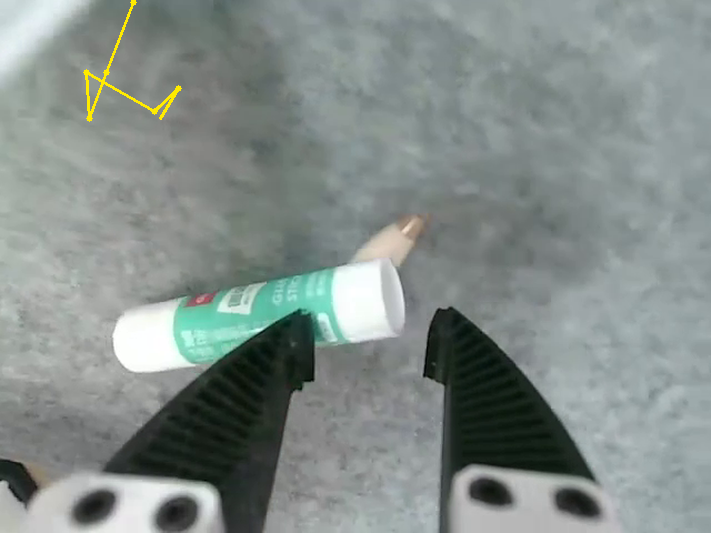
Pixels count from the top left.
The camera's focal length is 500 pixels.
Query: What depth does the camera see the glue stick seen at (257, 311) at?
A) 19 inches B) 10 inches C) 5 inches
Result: C
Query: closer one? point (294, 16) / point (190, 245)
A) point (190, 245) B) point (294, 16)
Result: B
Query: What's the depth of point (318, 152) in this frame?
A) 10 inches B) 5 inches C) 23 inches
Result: B
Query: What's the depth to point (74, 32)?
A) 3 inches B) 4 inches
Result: B
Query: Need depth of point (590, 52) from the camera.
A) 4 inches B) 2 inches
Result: A
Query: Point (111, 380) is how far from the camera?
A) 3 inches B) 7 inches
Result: B
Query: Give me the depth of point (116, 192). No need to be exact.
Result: 5 inches
